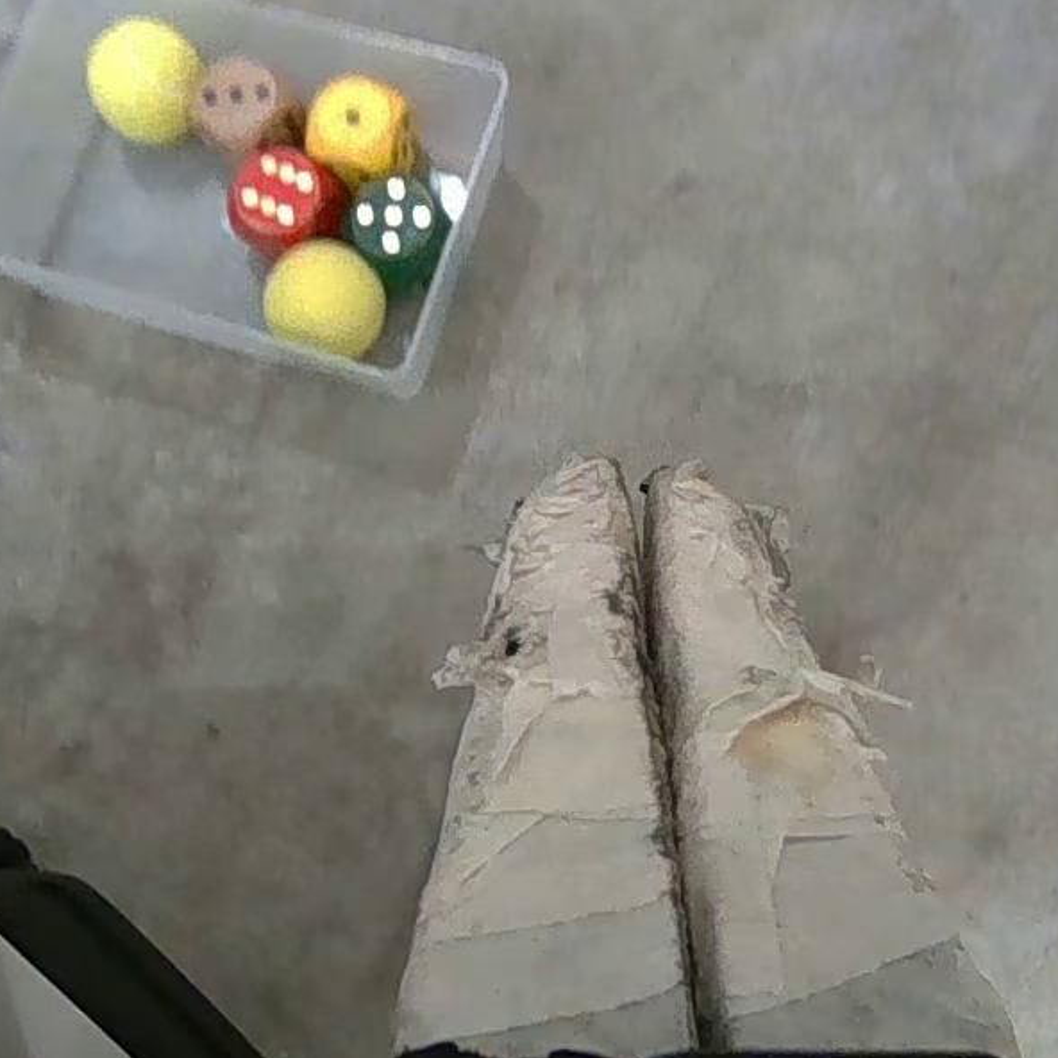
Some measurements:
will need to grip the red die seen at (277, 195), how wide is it 0.061 meters.
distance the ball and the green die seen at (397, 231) 0.167 meters.
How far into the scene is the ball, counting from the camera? 0.627 meters.
